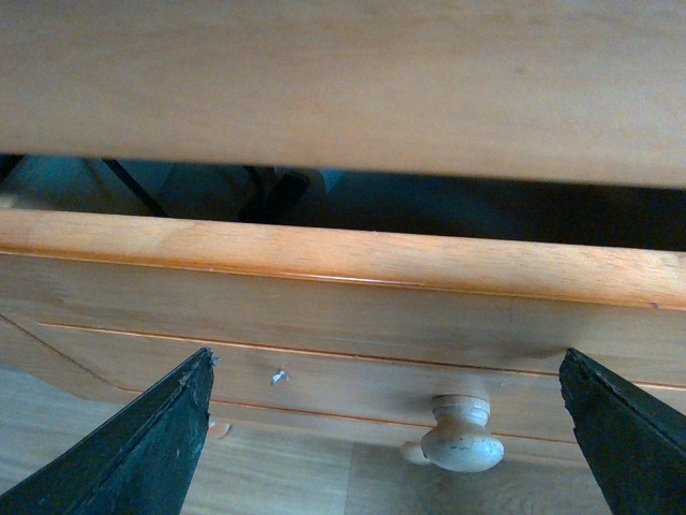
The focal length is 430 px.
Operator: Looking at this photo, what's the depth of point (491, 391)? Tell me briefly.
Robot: Around 12.1cm.
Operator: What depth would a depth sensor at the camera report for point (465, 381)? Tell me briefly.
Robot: Depth: 11.7cm.
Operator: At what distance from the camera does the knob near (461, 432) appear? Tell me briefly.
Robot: Roughly 11.5cm from the viewpoint.
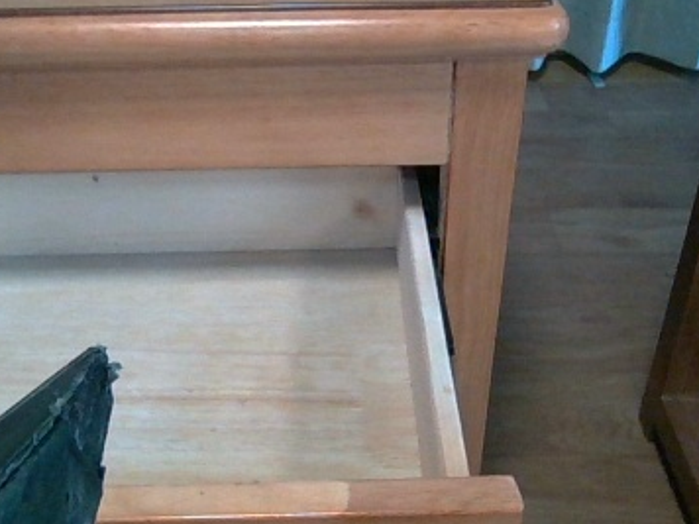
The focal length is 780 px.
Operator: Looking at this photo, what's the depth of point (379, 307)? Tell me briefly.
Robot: Around 48.6cm.
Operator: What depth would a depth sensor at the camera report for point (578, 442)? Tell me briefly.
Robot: Depth: 79.7cm.
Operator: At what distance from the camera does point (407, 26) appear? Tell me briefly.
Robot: Roughly 36.7cm from the viewpoint.
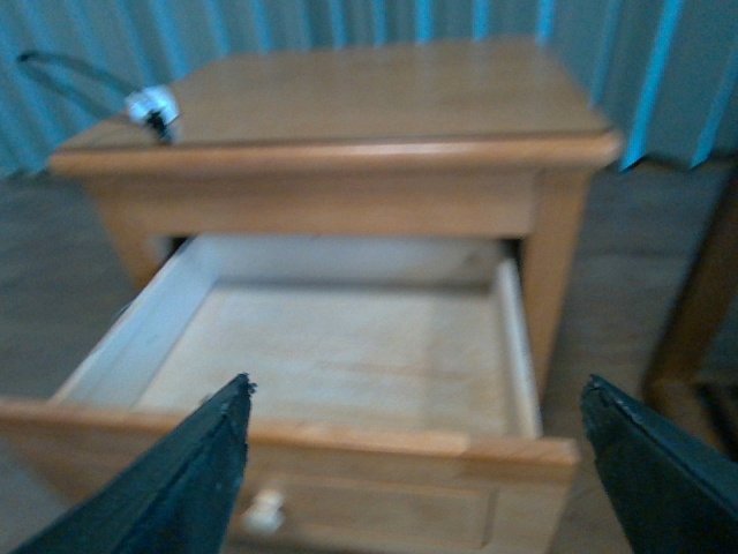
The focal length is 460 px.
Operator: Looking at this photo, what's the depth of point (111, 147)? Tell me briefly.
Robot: Around 40.9cm.
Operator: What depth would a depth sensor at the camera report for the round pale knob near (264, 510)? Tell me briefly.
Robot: Depth: 29.3cm.
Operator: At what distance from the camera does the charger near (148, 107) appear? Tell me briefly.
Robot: Roughly 40.9cm from the viewpoint.
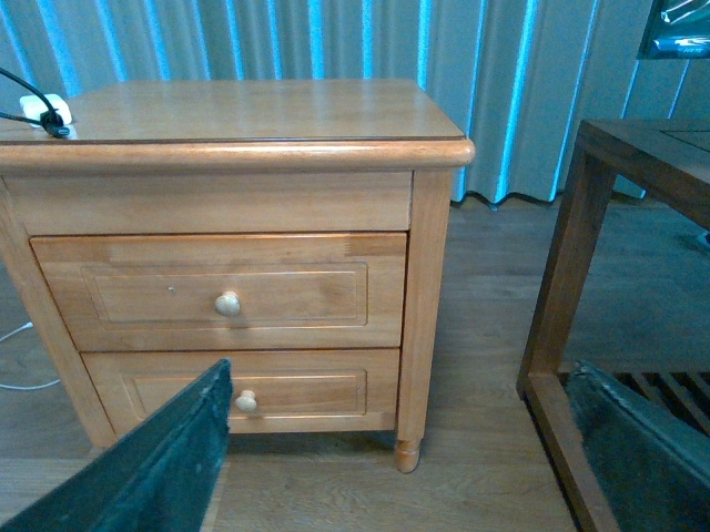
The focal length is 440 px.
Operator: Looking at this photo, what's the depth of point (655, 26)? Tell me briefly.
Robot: Around 30.3cm.
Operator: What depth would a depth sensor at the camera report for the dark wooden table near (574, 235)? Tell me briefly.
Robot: Depth: 62.5cm.
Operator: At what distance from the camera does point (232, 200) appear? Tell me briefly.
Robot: Roughly 41.3cm from the viewpoint.
